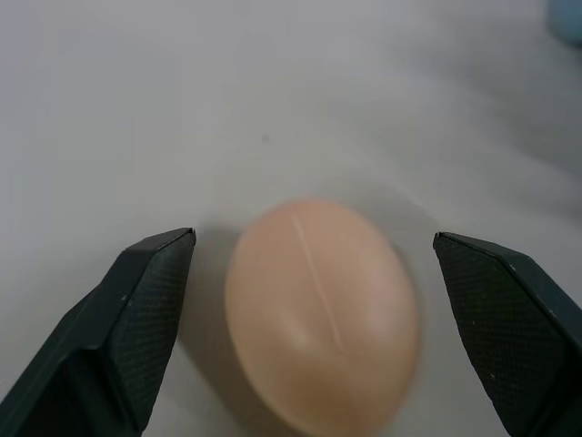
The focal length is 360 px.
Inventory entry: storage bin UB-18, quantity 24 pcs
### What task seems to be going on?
The gripper seems to be lining up to grasp the egg-shaped object.

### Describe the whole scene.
Two black gripper fingers reach in from the lower left and lower right, with a tan egg-shaped object between them on a plain greyish-white surface. The object has a thin pale line running along it. Part of a blurry blue item shows in the top right corner, with soft shadows nearby.

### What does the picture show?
A light brown, egg-shaped object sits on a pale surface between two dark gripper fingers.

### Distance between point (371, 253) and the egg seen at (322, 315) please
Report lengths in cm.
~2.2 cm

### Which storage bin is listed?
The storage bin listed is UB-18.

